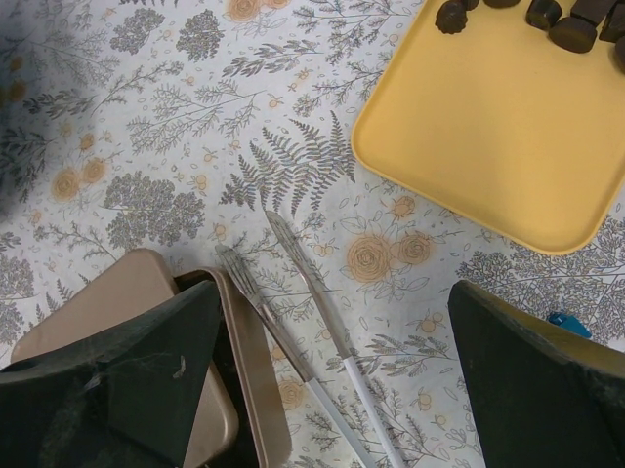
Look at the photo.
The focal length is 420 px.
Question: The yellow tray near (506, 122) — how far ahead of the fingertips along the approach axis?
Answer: 23.1 centimeters ahead.

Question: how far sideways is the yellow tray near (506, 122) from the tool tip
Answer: My estimate is 14.9 centimeters right.

